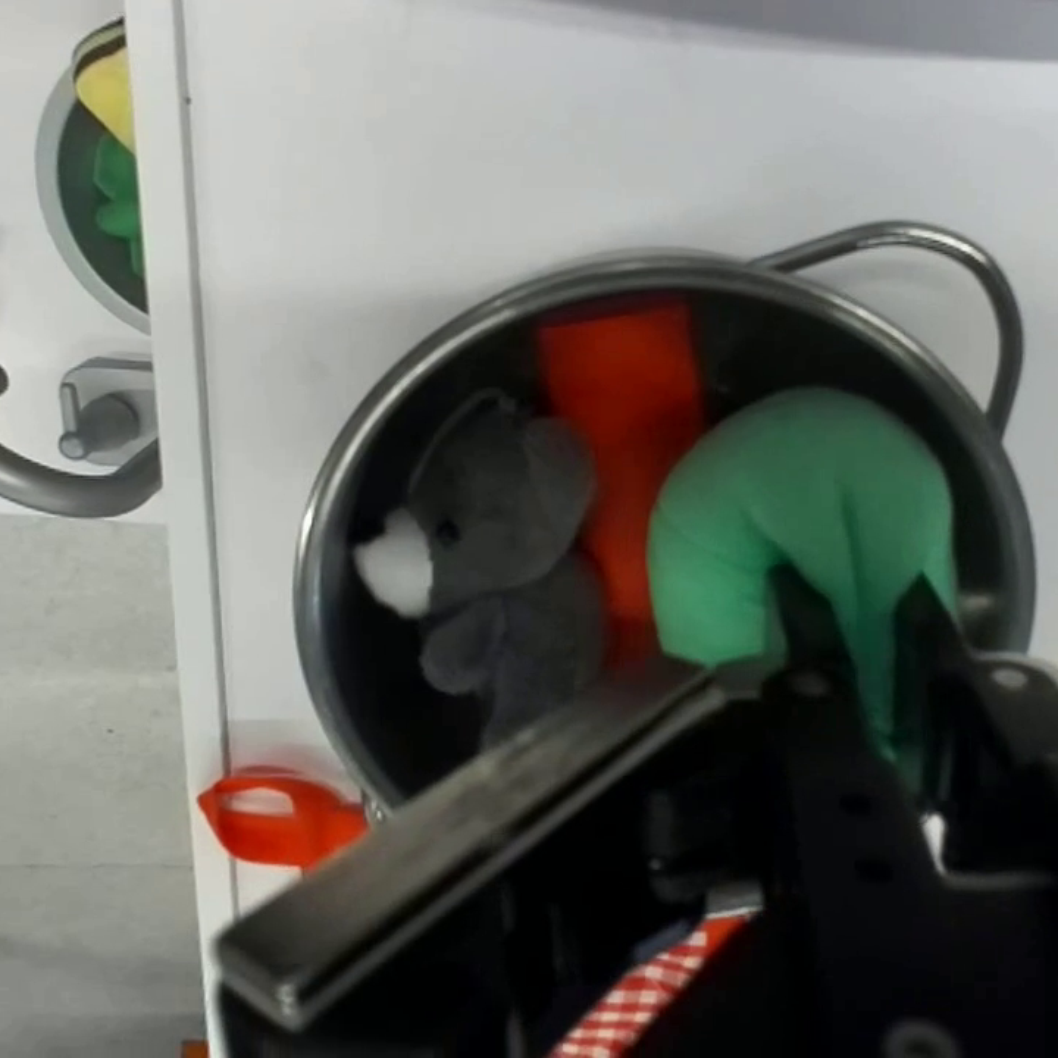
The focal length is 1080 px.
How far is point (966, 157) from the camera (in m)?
0.203
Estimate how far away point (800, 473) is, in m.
0.155
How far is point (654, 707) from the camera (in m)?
0.118
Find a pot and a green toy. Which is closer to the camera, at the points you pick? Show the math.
Pot: at (789, 335), depth ≈ 17.5 cm
Green toy: at (808, 487), depth ≈ 15.4 cm
Compare the depths: 15.4 < 17.5
Closer to the camera: green toy
